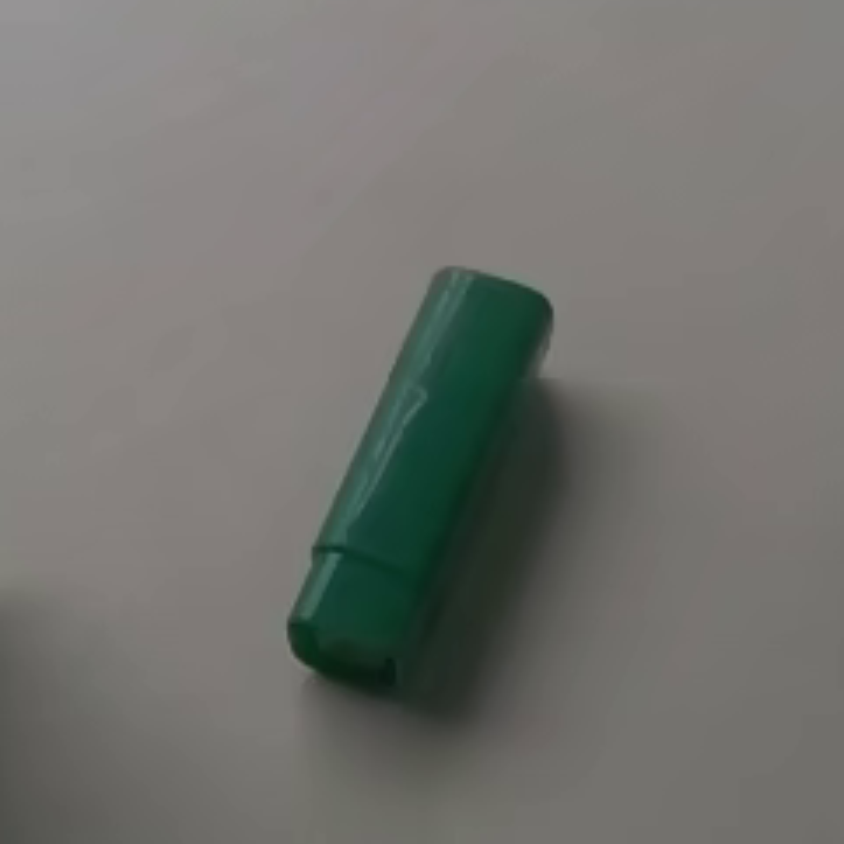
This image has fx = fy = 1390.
What depth does the camera see the cap seen at 418,471 at? Answer: 10 centimetres from the camera.
How long do you think the cap seen at 418,471 is? Answer: It's 3 centimetres long.
